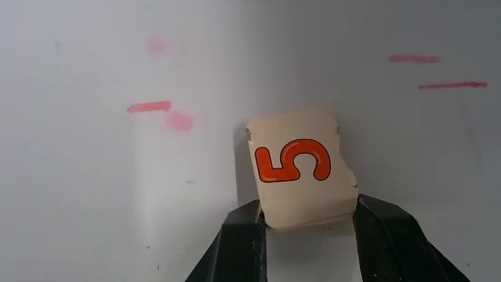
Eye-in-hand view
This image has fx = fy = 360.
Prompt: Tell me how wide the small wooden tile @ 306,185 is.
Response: 2.5 cm

